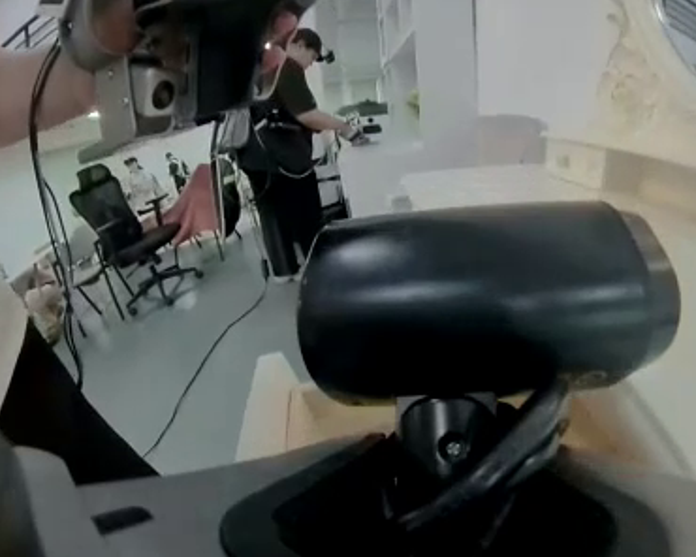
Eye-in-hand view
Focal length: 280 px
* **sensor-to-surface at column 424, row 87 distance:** 38.6 inches.
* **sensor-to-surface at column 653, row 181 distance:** 11.7 inches.
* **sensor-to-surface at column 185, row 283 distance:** 88.8 inches.
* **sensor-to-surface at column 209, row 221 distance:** 91.1 inches.
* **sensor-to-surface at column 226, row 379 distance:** 47.9 inches.
